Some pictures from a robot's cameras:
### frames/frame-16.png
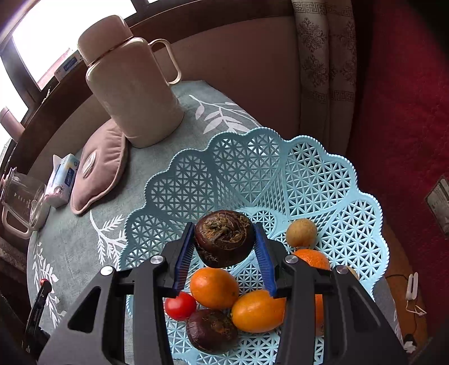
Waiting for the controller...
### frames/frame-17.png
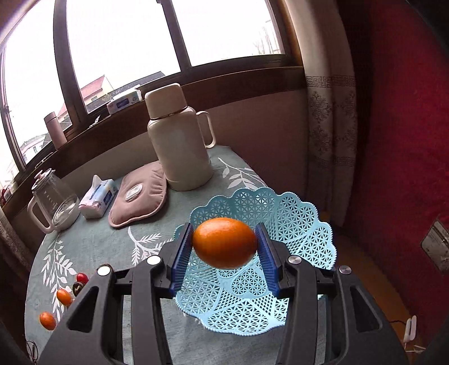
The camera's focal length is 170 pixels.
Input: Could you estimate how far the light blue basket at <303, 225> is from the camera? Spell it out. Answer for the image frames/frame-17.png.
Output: Twenty-three centimetres
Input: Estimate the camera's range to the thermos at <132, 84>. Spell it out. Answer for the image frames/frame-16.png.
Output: Twenty centimetres
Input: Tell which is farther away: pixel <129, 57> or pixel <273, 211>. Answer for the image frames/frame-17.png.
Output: Pixel <129, 57>
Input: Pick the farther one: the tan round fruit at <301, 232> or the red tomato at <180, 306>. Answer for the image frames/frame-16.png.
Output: The tan round fruit
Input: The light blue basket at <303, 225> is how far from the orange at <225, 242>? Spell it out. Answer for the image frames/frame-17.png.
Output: Seventeen centimetres
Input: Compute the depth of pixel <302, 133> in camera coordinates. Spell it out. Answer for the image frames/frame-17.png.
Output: Eighty centimetres
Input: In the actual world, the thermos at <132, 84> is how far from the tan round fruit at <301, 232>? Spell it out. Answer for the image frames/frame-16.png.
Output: Twenty-eight centimetres
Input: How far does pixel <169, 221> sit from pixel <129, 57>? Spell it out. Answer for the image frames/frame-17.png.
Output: Seventy centimetres
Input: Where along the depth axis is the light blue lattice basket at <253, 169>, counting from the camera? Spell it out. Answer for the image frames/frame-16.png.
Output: Seventeen centimetres
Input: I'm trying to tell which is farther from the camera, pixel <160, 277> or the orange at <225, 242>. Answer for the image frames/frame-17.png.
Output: The orange at <225, 242>
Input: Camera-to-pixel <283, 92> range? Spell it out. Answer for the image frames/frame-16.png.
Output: Sixty-seven centimetres
